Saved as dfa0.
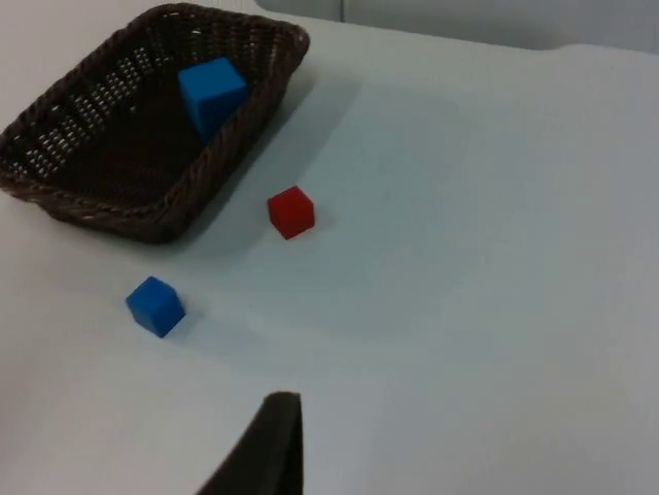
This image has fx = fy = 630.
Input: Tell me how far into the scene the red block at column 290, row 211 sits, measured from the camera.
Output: 518 mm
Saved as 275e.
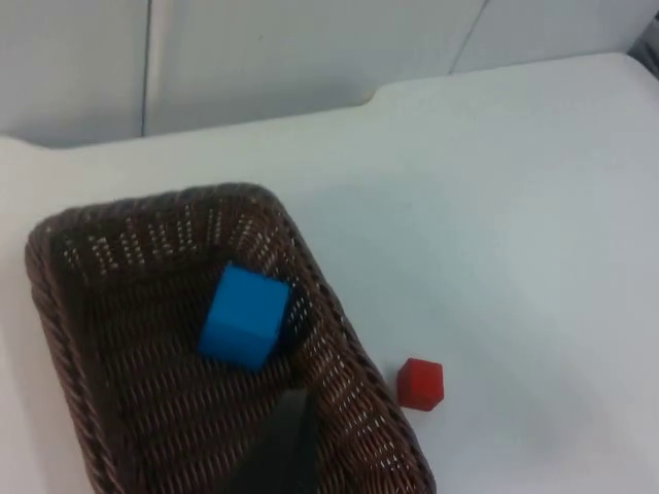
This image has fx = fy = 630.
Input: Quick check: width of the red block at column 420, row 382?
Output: 38 mm
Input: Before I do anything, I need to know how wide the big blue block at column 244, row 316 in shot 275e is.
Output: 51 mm
